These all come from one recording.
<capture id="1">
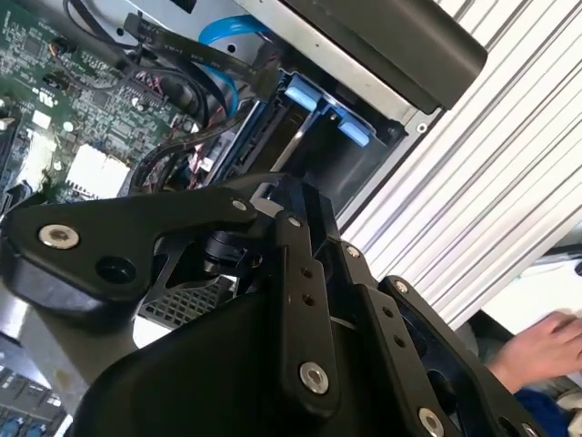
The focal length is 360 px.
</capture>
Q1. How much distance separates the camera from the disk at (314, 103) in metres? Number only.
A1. 0.171

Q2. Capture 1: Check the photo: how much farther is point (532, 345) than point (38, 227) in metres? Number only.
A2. 0.510

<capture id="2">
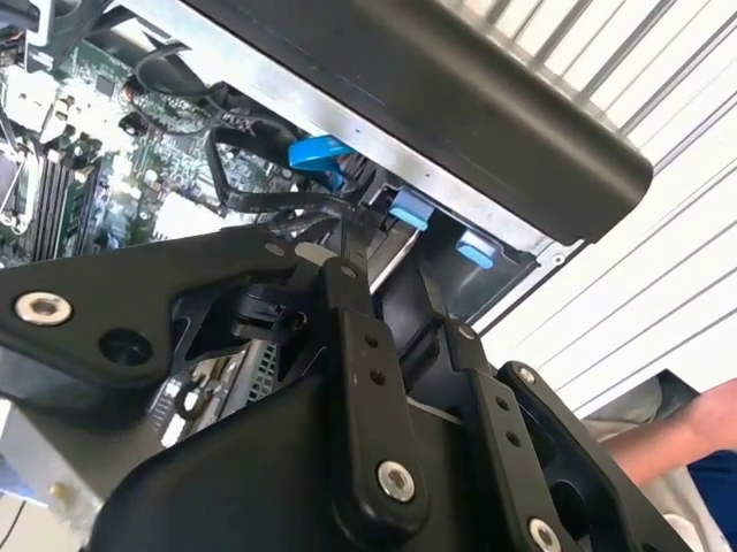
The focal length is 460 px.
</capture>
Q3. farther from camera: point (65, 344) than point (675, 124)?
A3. no

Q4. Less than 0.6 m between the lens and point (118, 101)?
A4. yes

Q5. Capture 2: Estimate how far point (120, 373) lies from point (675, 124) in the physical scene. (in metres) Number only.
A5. 0.350

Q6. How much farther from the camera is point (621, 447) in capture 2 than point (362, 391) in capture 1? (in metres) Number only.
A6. 0.552

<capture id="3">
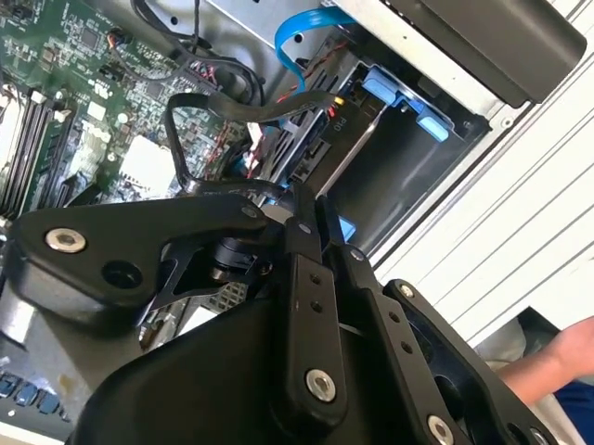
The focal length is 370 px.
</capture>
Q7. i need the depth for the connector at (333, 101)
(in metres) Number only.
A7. 0.175

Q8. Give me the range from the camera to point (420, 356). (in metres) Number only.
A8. 0.083

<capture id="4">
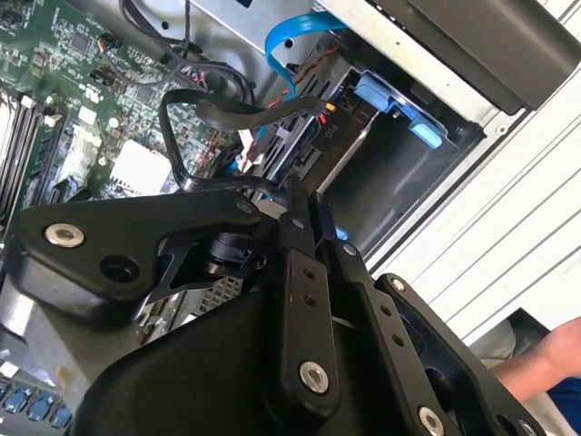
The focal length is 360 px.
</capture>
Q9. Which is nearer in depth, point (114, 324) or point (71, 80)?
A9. point (114, 324)

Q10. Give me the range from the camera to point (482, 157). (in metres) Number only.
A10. 0.166

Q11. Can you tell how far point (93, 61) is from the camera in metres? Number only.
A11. 0.292

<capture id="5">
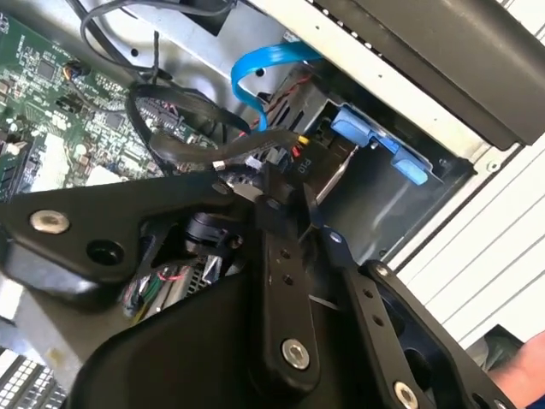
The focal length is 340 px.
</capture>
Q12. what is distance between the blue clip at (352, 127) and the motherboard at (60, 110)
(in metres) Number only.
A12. 0.251

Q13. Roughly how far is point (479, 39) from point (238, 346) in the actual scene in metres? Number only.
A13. 0.128

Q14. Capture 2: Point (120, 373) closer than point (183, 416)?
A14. yes

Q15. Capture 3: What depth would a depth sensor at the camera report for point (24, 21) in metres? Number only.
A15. 0.288

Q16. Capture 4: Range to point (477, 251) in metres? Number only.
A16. 0.388

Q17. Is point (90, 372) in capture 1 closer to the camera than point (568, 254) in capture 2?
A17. yes

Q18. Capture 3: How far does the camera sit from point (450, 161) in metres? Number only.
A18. 0.187

